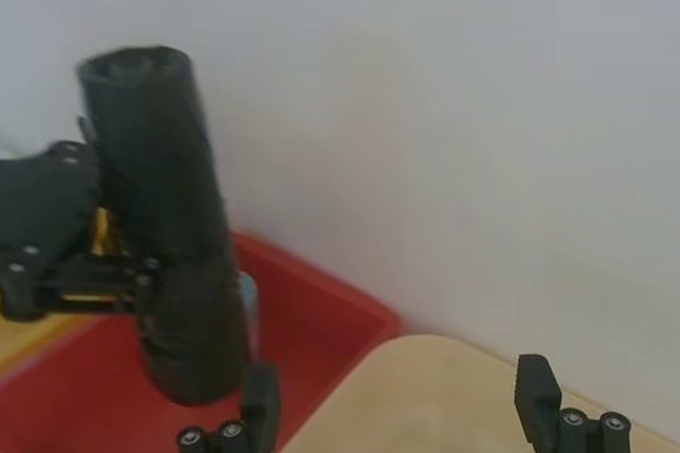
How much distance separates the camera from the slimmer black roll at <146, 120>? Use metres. The slimmer black roll at <146, 120> lies at roughly 0.186 metres from the camera.
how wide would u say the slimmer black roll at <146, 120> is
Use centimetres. To grasp the slimmer black roll at <146, 120>, the gripper must open about 4.0 centimetres.
